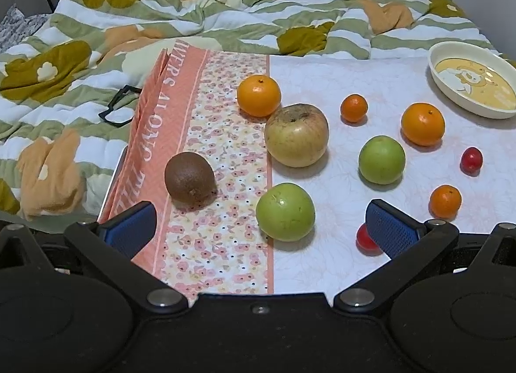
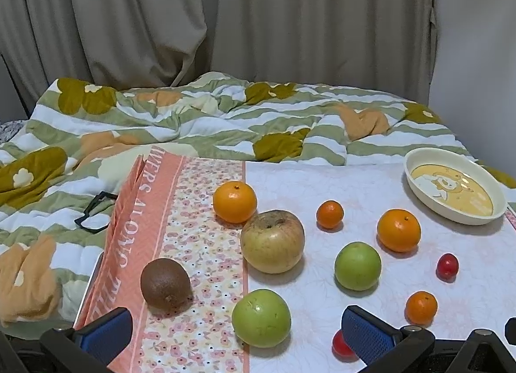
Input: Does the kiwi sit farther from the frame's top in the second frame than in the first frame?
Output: Yes
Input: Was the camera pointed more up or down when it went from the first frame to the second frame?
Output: Up
